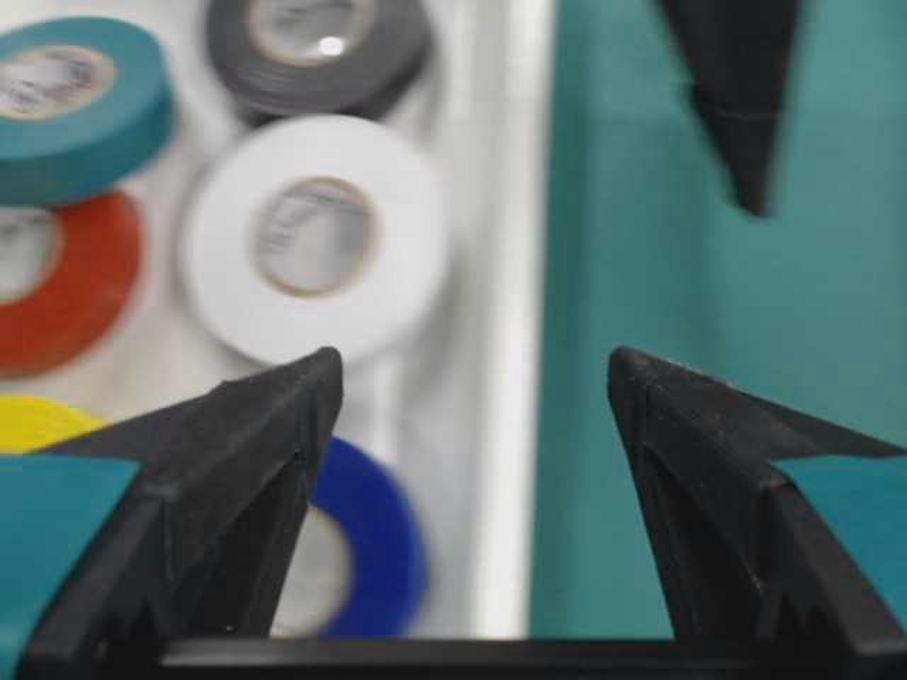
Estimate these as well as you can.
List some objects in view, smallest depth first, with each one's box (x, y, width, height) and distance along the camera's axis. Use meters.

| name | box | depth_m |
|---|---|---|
| blue tape roll | [312, 438, 115, 200] | 0.232 |
| yellow tape roll | [0, 395, 103, 60] | 0.252 |
| white tray | [0, 0, 554, 638] | 0.256 |
| blue tape roll | [0, 17, 173, 188] | 0.256 |
| red tape roll | [0, 191, 142, 186] | 0.260 |
| black tape roll | [207, 0, 225, 123] | 0.265 |
| white tape roll | [181, 116, 267, 248] | 0.272 |

